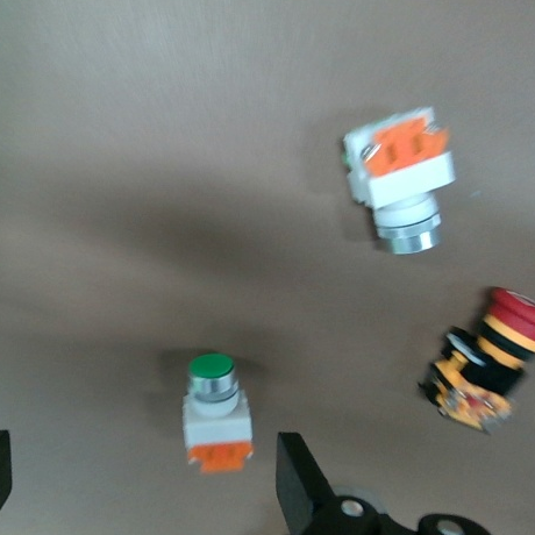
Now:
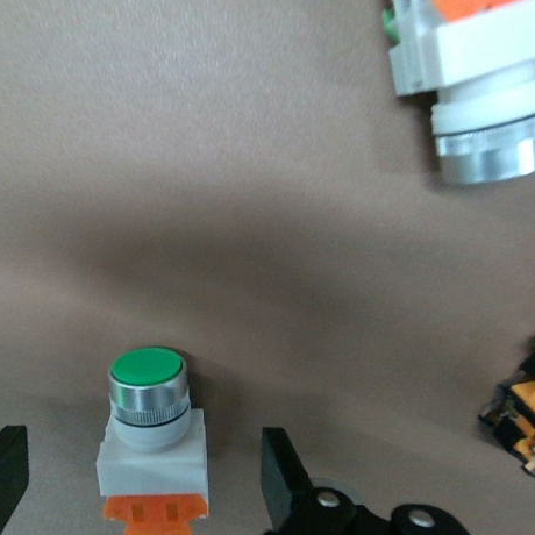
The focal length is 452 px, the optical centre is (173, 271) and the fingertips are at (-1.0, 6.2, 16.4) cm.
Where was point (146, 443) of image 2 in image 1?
[214, 412]
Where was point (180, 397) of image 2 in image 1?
[233, 383]
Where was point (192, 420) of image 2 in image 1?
[240, 397]
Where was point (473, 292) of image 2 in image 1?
[408, 307]
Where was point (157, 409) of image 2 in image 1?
[220, 392]
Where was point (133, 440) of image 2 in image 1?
[205, 410]
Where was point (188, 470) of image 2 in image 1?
[240, 427]
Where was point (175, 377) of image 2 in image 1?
[229, 372]
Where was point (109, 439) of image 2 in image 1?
[190, 409]
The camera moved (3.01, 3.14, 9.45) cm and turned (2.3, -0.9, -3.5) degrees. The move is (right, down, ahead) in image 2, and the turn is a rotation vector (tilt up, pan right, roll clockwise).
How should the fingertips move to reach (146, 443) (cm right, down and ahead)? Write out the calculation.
Same point in image 1: (214, 412)
Lens distortion: small
Corrected for the turn = (214, 412) rotated by (-2.3, 0.9, 3.5) degrees = (212, 435)
Disparity in x = 212 - 146 = 66 px
Pixels from centre = 212 - 173 = 39 px
Depth = (focal length * move right - pixels from centre * move ahead) / disparity = (452 * 3.01 - 39 * 9.45) / 66 = (1360.52 - 368.55) / 66 = 991.97 / 66 = 15.0 cm
Right of the camera = (x - centre x) * depth / focal length = (146 - 173) * 15.0 / 452 = -0.9 cm
Down from the camera = (y - centre y) * depth / focal length = (443 - 271) * 15.0 / 452 = 5.7 cm
Offset = (right, down, depth) - fingertips = (-0.9, 5.7, 15.0) - (-1.0, 6.2, 16.4) = (0.1, -0.5, -1.4) cm
Between the fingers? yes
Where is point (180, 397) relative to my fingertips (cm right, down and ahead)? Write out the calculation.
Same point in image 1: (233, 383)
Lens distortion: small
Corrected for the turn = (233, 383) rotated by (-2.3, 0.9, 3.5) degrees = (233, 406)
Disparity in x = 233 - 180 = 53 px
Pixels from centre = 233 - 173 = 60 px
Depth = (focal length * move right - pixels from centre * move ahead) / disparity = (452 * 3.01 - 60 * 9.45) / 53 = (1360.52 - 567) / 53 = 793.52 / 53 = 15.0 cm
Right of the camera = (x - centre x) * depth / focal length = (180 - 173) * 15.0 / 452 = 0.2 cm
Down from the camera = (y - centre y) * depth / focal length = (397 - 271) * 15.0 / 452 = 4.2 cm
Offset = (right, down, depth) - fingertips = (0.2, 4.2, 15.0) - (-1.0, 6.2, 16.4) = (1.2, -2.0, -1.4) cm
Between the fingers? no
